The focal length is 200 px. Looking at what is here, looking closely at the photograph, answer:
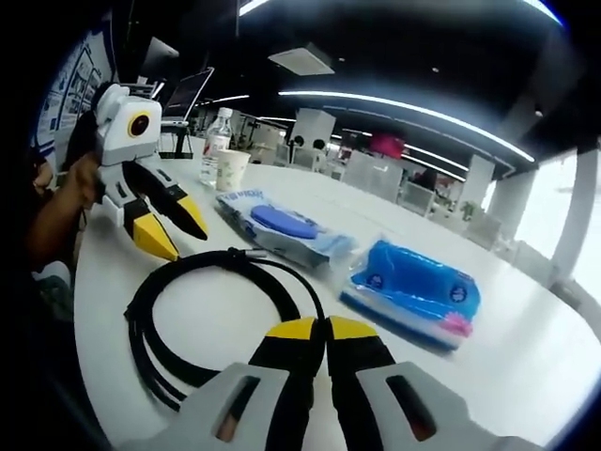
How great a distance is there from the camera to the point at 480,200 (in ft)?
13.742

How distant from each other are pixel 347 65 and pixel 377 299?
12.693 ft

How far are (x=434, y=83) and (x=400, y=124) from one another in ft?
7.906

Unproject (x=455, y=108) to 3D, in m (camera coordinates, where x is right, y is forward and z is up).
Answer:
(2.515, 2.540, 2.233)

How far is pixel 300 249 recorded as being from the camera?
21.7cm

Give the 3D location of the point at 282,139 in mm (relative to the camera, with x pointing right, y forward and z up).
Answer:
(-956, 4663, 2283)

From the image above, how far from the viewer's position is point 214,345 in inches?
3.94

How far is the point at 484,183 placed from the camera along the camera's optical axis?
408.5 centimetres

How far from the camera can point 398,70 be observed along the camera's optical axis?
2.287 meters

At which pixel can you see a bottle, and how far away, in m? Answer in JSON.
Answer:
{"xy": [217, 140], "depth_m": 0.356}

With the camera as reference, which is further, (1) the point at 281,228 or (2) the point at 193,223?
(1) the point at 281,228

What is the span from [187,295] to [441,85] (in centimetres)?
372.5

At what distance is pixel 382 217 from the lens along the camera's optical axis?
600 mm

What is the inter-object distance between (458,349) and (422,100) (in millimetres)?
4207

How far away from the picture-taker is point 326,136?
4759 mm

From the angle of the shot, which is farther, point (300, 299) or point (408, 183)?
point (408, 183)

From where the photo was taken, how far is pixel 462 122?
2.841 meters
